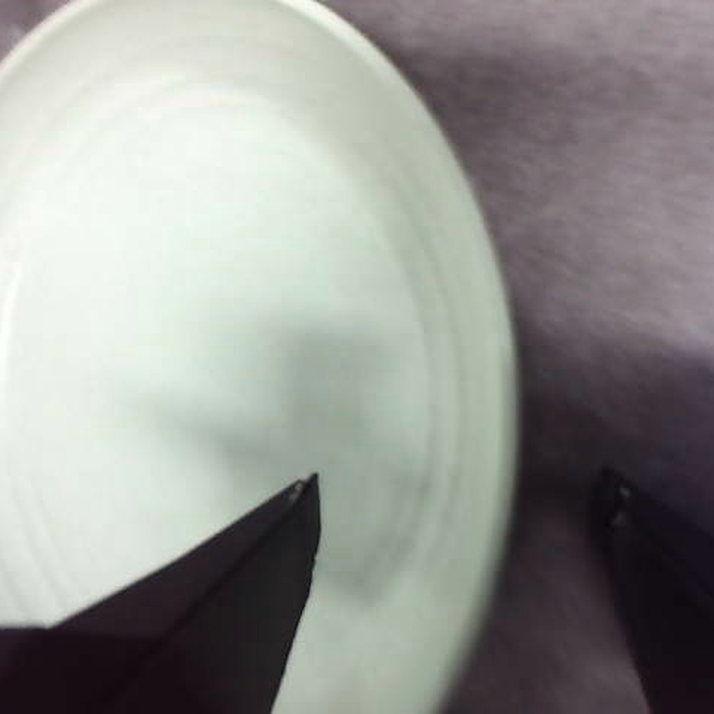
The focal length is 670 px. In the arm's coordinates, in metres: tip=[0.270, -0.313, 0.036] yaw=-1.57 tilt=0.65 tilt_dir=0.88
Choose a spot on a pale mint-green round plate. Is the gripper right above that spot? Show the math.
Pale mint-green round plate: pixel (241, 296)
Where the gripper would land: (501, 506)
Gap right in the picture ≈ -0.071 m
Gap up in the picture ≈ 0.047 m
Picture right, in the arm's axes = (cos(yaw), sin(yaw)) = (cos(-1.57), sin(-1.57)) = (0.001, -1.000)
Picture up, in the arm's axes = (-sin(yaw), cos(yaw)) = (1.000, 0.001)
Move = gap right × picture right + gap up × picture up = -0.071 × (0.001, -1.000) + 0.047 × (1.000, 0.001) = (0.047, 0.071) m
New position = tip + move = (0.270, -0.313) + (0.047, 0.071) = (0.317, -0.242) m
Length of the move = √(0.047² + 0.071²) = 0.085 m
Lined up (within 0.02 m)? 0.085 ≥ 0.02, so no
